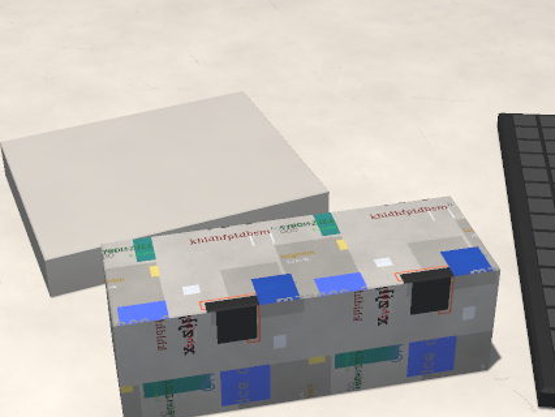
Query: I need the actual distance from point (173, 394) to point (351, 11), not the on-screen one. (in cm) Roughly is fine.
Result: 55 centimeters
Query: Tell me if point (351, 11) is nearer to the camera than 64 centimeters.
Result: no
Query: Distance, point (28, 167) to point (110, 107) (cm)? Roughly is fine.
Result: 15 centimeters
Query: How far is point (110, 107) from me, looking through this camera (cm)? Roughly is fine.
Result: 86 centimeters
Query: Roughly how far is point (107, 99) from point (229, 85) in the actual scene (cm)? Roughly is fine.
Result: 10 centimeters
